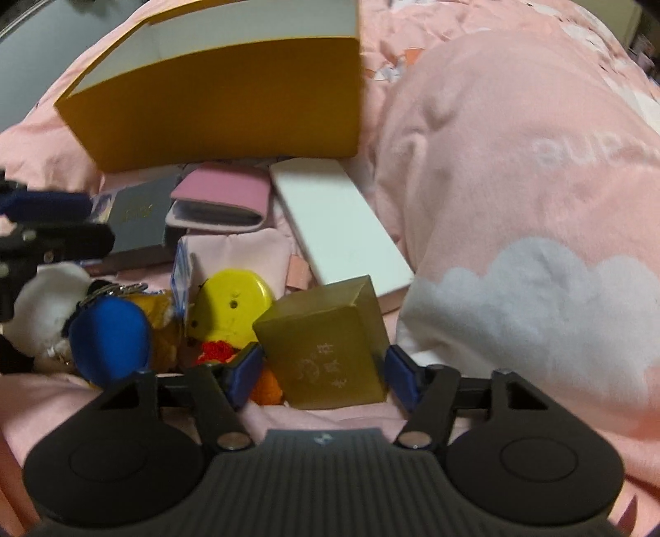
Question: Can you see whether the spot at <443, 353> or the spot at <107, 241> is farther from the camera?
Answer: the spot at <443, 353>

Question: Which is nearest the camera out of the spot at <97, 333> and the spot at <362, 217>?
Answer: the spot at <97, 333>

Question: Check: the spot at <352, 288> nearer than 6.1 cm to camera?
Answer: no

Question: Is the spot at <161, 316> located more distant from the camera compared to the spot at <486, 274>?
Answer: yes

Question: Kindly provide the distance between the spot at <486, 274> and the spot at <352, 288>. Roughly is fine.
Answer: roughly 6 cm

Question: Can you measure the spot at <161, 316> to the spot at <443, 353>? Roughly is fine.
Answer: roughly 16 cm

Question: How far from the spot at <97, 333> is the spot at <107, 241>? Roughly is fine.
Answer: roughly 5 cm

